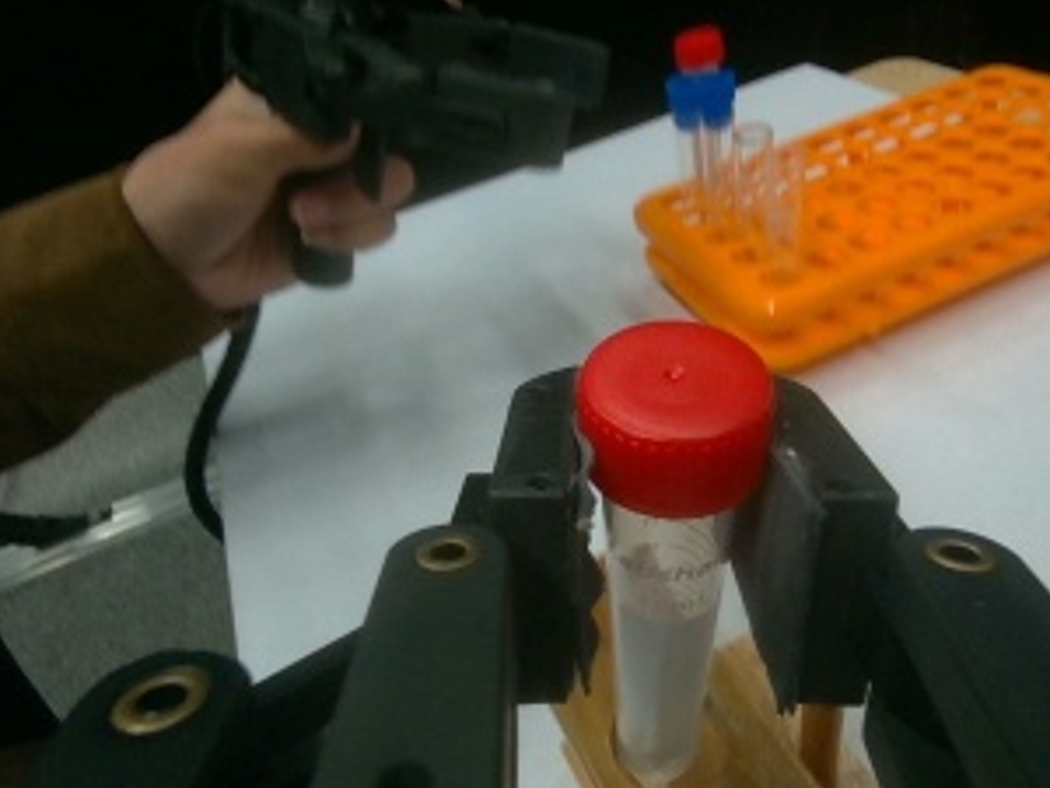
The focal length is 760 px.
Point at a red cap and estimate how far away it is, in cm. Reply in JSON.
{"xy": [673, 390], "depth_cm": 8.6}
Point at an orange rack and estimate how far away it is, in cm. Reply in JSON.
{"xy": [995, 169], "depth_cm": 35.2}
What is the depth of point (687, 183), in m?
0.345
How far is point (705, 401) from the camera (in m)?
0.084
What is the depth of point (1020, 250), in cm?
34.7
